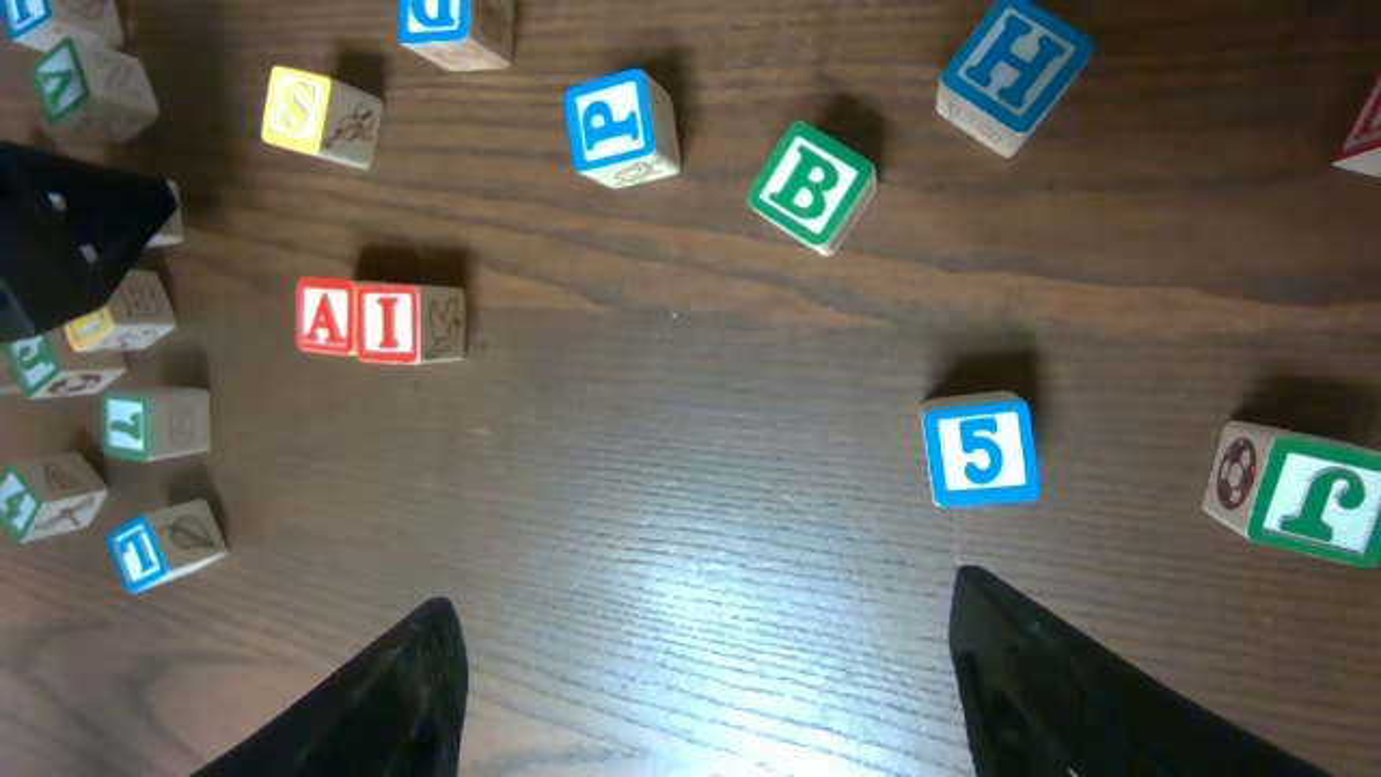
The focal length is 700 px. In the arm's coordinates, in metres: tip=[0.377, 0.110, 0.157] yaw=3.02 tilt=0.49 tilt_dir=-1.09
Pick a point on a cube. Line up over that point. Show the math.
Cube: at (976, 428)
Spot straight below the gripper: (818, 468)
Gap right in the image ~ 0.050 m
Gap up in the image ~ 0.018 m
Image right, in the arm's axes = (cos(yaw), sin(yaw)) = (cos(3.02), sin(3.02)) = (-0.993, 0.121)
Image up, in the arm's axes = (-sin(yaw), cos(yaw)) = (-0.121, -0.993)
Move = gap right * image right + gap up * image up = 0.050 * (-0.993, 0.121) + 0.018 * (-0.121, -0.993) = (-0.052, -0.012) m
Target = tip + move = (0.377, 0.110) + (-0.052, -0.012) = (0.325, 0.098) m
Length of the move = sqrt((-0.052)**2 + (-0.012)**2) = 0.053 m
Already lined up (within 0.02 m)? 0.053 >= 0.02, so no
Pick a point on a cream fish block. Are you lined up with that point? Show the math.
Cream fish block: at (324, 117)
Spot straight below the gripper: (818, 468)
Gap right in the image ~ -0.185 m
Gap up in the image ~ 0.132 m
Image right, in the arm's axes = (cos(yaw), sin(yaw)) = (cos(3.02), sin(3.02)) = (-0.993, 0.121)
Image up, in the arm's axes = (-sin(yaw), cos(yaw)) = (-0.121, -0.993)
Move = gap right * image right + gap up * image up = -0.185 * (-0.993, 0.121) + 0.132 * (-0.121, -0.993) = (0.168, -0.153) m
Target = tip + move = (0.377, 0.110) + (0.168, -0.153) = (0.545, -0.043) m
Length of the move = sqrt(0.168**2 + (-0.153)**2) = 0.227 m
Lined up (within 0.02 m)? 0.227 >= 0.02, so no
